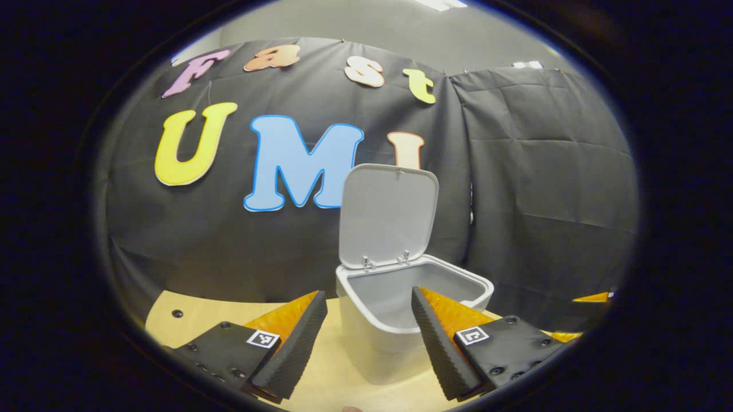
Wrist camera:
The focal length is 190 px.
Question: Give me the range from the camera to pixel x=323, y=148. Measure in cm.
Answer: Looks like 54 centimetres.

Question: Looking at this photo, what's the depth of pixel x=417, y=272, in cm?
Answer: Depth: 36 centimetres.

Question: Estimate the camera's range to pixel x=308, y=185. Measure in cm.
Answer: Close to 54 centimetres.

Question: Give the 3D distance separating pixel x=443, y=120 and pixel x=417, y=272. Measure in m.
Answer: Just about 0.84 metres.

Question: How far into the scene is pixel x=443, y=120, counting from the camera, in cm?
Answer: Roughly 76 centimetres.

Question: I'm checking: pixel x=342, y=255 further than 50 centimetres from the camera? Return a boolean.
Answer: False

